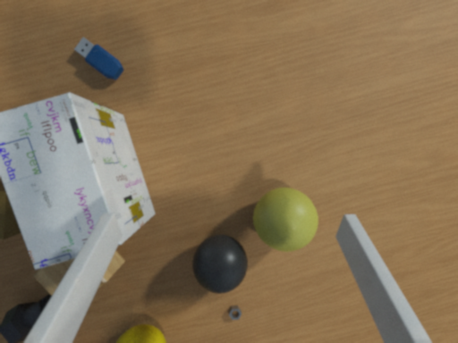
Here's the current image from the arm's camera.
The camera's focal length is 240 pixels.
my fingertips and the USB stick: how far apart, in inches? Format: JSON
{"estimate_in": 6.5}
Guess how far the nut is from the lens. I need it in inches. Format: JSON
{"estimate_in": 8.3}
side-to-side offset of the box at (69,174) from fingertips
I need it in inches. Format: JSON Positive means right.
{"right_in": -3.4}
How far does the hand need to go straight ahead to be even with the spot at pixel (309,296), in inches? Format: JSON
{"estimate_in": 1.3}
By how much, and which way, is the ball at (285,219) off to the side of the gripper, in inches? Format: JSON Count right as positive.
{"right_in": 1.5}
Still short of the ball at (220,263) after the jaws advance 1.4 in straight ahead? Format: JSON
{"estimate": false}
Compute the depth of the box at (69,174) in camera coordinates. I need it in inches. Format: JSON
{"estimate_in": 5.1}
